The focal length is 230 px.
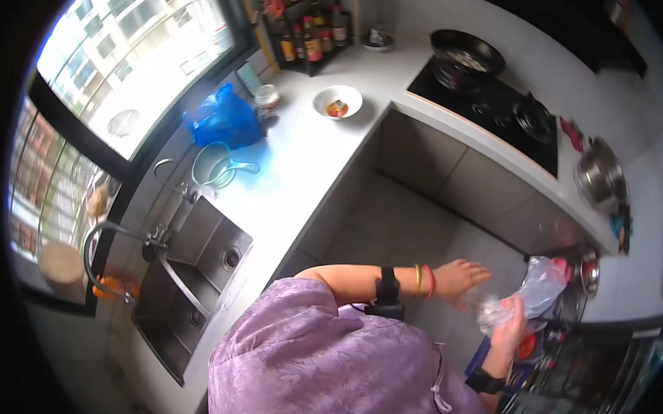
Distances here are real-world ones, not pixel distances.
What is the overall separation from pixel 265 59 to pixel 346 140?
59.6 centimetres

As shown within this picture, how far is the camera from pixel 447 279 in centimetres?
34.7

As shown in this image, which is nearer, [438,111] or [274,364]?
[274,364]

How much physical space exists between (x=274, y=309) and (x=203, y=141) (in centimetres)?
74.7

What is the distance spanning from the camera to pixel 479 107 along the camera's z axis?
74.2 cm

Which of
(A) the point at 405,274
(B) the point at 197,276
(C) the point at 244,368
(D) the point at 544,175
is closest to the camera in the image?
(C) the point at 244,368

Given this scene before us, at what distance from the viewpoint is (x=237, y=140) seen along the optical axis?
2.570 ft

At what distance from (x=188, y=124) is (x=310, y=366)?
34.55 inches

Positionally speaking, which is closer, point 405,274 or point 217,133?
point 405,274

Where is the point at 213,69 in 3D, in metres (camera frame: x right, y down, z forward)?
(-0.489, -0.536, 0.694)

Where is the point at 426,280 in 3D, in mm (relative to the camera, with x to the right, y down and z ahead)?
(156, 125, 341)

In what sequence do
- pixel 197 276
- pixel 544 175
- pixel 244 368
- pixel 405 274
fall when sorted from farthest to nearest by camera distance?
1. pixel 197 276
2. pixel 544 175
3. pixel 405 274
4. pixel 244 368

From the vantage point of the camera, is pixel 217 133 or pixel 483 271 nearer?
pixel 483 271

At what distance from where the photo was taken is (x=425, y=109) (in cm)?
78.4

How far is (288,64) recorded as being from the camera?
0.98 metres

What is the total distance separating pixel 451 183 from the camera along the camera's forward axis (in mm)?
1123

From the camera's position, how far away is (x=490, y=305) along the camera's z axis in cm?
35.3

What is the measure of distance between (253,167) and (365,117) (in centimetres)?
43.5

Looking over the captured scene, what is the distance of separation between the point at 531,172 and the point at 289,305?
3.166 ft

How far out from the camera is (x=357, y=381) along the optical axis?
15.2 centimetres

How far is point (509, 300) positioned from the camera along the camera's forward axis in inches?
12.09

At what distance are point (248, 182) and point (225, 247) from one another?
1.038 ft

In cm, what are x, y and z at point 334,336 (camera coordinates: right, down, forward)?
(0.0, 13.3, 20.7)
